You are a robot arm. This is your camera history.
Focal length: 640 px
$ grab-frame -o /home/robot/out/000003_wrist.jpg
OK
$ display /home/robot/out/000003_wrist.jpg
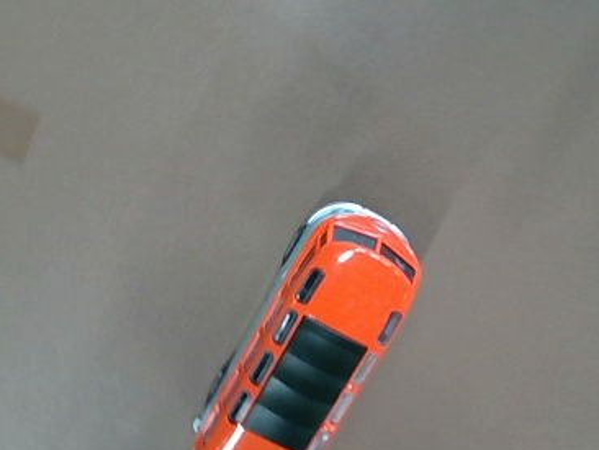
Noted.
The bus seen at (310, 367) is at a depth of 235 mm.
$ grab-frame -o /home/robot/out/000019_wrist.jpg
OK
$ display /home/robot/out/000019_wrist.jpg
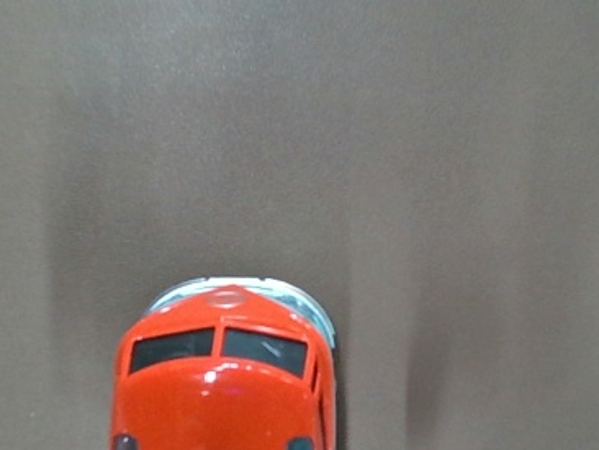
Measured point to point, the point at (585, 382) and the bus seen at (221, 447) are 107 mm apart.
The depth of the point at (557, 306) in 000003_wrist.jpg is 292 mm.
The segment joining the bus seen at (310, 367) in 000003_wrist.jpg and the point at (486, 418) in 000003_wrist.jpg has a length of 113 mm.
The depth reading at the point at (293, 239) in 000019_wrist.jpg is 170 mm.
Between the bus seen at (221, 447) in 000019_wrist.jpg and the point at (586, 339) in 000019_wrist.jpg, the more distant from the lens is the point at (586, 339) in 000019_wrist.jpg.
